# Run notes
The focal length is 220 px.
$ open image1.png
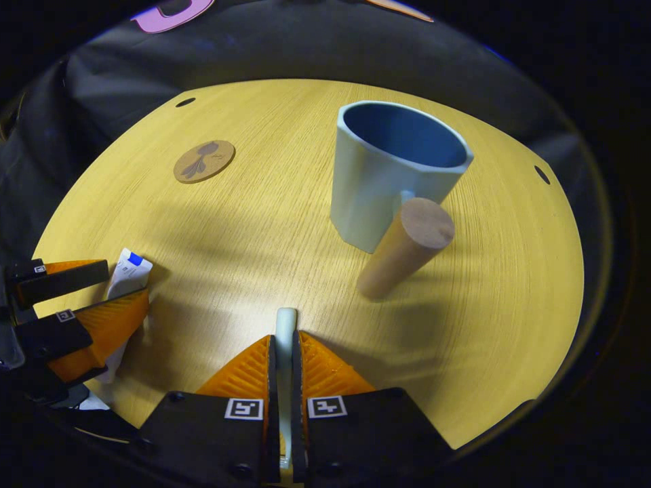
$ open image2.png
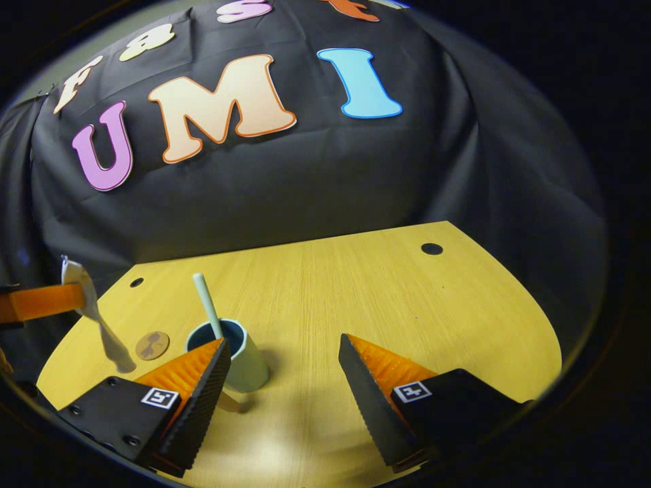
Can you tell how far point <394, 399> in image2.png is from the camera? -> 6.8 centimetres, roughly.
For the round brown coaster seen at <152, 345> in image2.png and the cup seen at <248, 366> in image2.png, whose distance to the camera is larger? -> It would be the round brown coaster.
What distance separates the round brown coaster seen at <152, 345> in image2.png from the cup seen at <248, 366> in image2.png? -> Somewhere around 25.3 centimetres.
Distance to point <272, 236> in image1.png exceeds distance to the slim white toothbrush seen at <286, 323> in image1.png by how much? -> Just about 3.9 centimetres.
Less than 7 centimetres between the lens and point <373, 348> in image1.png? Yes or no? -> no
